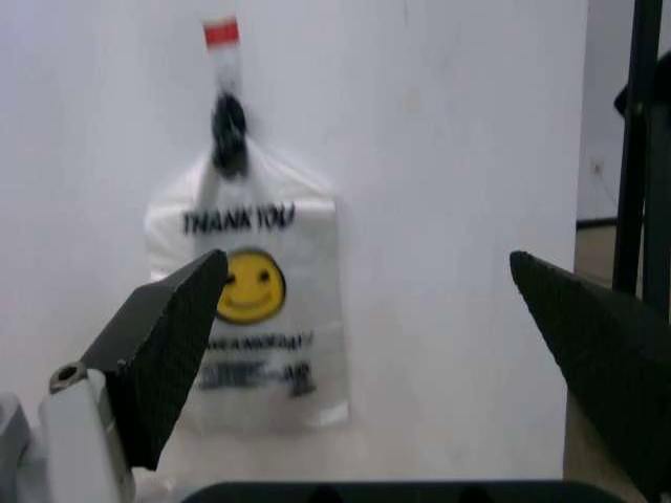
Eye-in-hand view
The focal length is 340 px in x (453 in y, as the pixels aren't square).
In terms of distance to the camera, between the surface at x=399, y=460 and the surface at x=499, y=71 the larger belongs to the surface at x=399, y=460.
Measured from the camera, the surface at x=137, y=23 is 51 cm away.
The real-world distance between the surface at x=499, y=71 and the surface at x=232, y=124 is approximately 39 cm.
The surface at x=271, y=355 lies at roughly 55 cm from the camera.
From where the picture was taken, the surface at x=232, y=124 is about 50 cm away.
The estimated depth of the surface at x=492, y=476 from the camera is 58 cm.
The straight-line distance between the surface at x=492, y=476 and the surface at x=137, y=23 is 78 cm.
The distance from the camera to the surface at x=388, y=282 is 54 cm.
